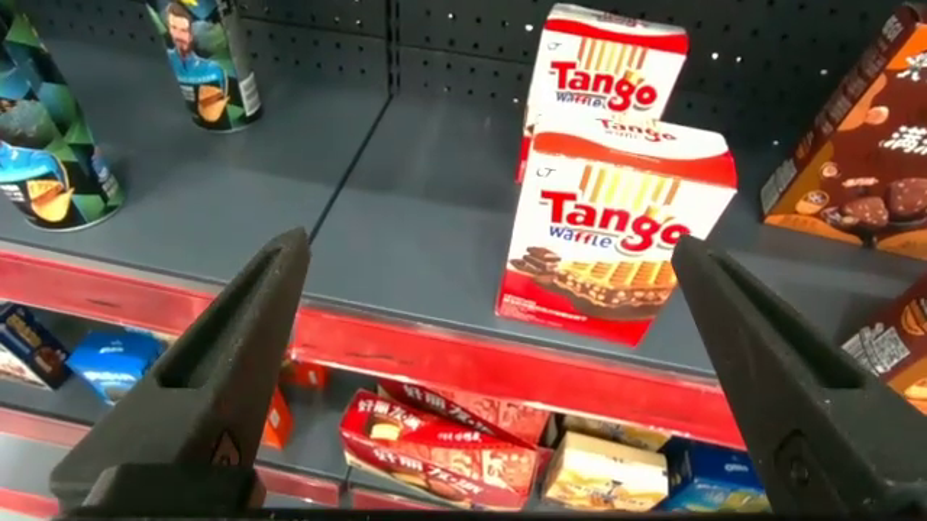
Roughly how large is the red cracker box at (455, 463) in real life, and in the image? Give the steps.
Real span: about 24.7 cm
Endpoints: (342, 423), (530, 490)
Span in pixels = sqrt((530 - 342)^2 + (490 - 423)^2) = 200 px
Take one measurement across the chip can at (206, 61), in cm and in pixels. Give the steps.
Real span: about 6.2 cm
Endpoints: (172, 70), (244, 52)
Span in pixels = sqrt((244 - 172)^2 + (70 - 52)^2) = 74 px
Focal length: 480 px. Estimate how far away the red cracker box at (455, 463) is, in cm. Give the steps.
Depth = focal length * real span / span in pixels = 480 * 24.7 / 200 = 59.3 cm
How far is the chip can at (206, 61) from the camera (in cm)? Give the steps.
Depth = focal length * real span / span in pixels = 480 * 6.2 / 74 = 40.2 cm
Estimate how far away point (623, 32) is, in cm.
34.3
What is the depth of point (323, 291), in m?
0.342
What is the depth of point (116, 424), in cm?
6.8
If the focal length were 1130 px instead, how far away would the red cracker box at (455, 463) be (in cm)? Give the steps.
Depth = focal length * real span / span in pixels = 1130 * 24.7 / 200 = 139.6 cm
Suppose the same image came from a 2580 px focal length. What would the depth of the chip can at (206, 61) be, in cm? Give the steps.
Depth = focal length * real span / span in pixels = 2580 * 6.2 / 74 = 216.2 cm
